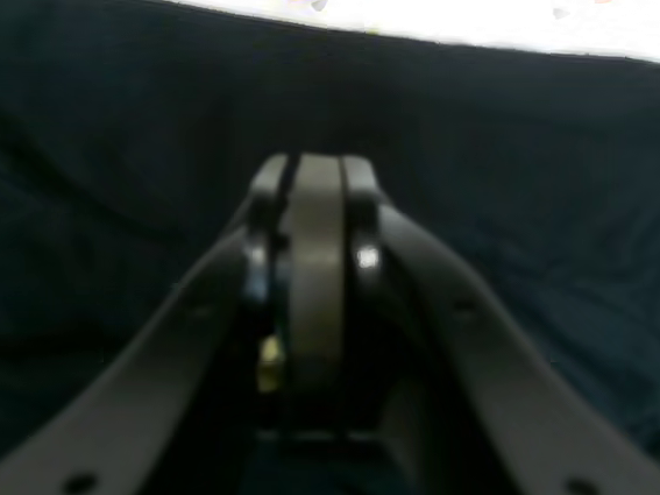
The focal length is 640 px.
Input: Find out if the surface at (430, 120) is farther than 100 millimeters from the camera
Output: yes
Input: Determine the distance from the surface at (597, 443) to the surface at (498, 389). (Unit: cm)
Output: roughly 1.1 centimeters
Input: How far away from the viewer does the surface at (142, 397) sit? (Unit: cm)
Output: Estimated at 6.8 centimeters.
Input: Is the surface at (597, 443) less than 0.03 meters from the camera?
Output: no
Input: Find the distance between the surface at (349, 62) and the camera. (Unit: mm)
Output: 231 millimeters or so.
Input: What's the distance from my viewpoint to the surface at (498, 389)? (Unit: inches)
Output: About 2.8 inches from the camera.
